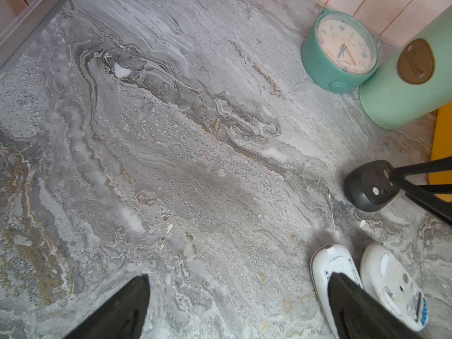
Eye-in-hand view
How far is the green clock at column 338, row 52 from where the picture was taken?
298 millimetres
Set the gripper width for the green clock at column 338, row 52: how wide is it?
114 millimetres
